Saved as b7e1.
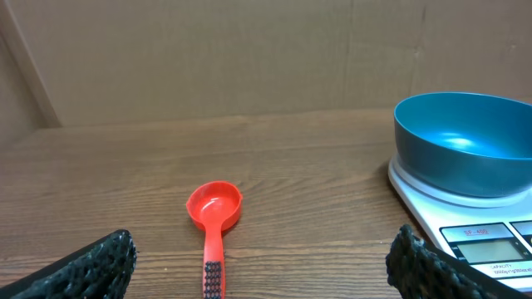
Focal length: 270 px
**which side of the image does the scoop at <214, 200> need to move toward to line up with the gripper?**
Right

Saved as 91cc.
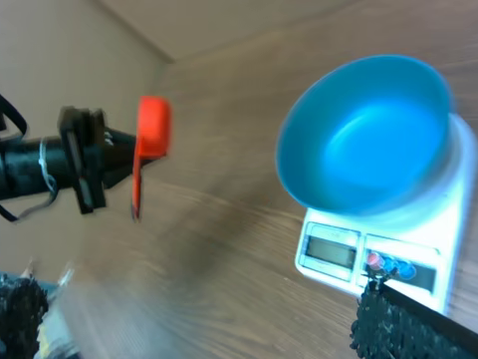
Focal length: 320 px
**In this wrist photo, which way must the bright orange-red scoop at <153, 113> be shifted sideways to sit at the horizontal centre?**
Right

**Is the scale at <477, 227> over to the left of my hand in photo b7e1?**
No

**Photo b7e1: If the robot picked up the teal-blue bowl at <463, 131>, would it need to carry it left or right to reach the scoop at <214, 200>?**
Left

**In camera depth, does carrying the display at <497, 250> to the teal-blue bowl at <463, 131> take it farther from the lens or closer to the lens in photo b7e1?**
Farther

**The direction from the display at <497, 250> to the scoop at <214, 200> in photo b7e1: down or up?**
Up

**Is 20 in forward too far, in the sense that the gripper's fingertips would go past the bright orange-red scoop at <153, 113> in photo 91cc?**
Yes

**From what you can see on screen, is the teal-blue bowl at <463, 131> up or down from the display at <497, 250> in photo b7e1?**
Up

